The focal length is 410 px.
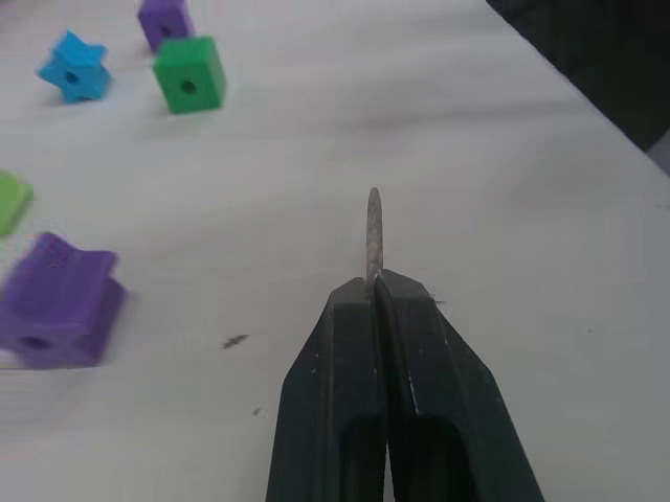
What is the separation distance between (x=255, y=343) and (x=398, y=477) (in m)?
0.070

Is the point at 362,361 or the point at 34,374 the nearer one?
the point at 362,361

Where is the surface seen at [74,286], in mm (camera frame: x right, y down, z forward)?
(-79, 11, 125)

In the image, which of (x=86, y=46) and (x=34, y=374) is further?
(x=86, y=46)

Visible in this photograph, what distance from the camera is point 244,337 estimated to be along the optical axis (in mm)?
128

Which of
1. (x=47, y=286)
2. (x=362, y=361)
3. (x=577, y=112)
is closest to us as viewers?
(x=362, y=361)

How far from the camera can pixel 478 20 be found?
278mm

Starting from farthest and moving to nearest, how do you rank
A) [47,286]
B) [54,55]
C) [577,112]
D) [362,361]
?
1. [54,55]
2. [577,112]
3. [47,286]
4. [362,361]

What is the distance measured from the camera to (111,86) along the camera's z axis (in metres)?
0.261

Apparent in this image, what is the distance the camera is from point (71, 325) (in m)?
0.117

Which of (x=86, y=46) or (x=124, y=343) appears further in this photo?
(x=86, y=46)

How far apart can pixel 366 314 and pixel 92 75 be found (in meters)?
0.248

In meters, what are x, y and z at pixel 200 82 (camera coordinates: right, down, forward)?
(-0.070, -0.088, 0.215)

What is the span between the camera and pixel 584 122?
0.621 ft

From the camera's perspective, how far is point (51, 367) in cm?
12.5

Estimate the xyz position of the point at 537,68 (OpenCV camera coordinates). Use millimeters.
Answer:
(113, -100, 226)

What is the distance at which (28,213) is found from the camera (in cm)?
18.3

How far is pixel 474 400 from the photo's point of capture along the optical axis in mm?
61

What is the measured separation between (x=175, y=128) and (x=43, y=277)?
0.122m

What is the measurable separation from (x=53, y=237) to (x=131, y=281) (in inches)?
1.24

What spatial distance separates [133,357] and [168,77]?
150 mm

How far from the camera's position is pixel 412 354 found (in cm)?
6.7
